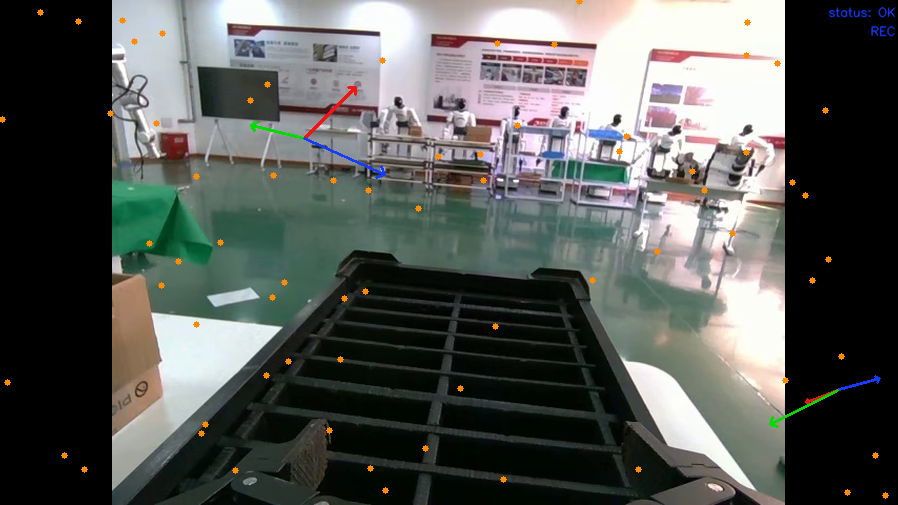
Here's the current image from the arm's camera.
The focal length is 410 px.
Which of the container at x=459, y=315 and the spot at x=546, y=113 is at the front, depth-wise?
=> The container at x=459, y=315.
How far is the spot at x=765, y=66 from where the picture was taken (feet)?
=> 17.5 ft.
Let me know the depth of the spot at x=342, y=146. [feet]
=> 20.3 ft.
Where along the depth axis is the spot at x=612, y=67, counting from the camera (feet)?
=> 18.5 ft.
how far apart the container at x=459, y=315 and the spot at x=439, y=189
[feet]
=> 18.2 ft.
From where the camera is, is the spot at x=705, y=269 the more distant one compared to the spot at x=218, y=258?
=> Yes.
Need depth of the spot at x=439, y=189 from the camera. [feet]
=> 19.6 ft.
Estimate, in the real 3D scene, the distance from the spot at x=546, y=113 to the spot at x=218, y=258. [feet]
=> 15.4 ft.
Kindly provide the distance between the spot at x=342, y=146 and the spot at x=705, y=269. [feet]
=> 16.4 ft.
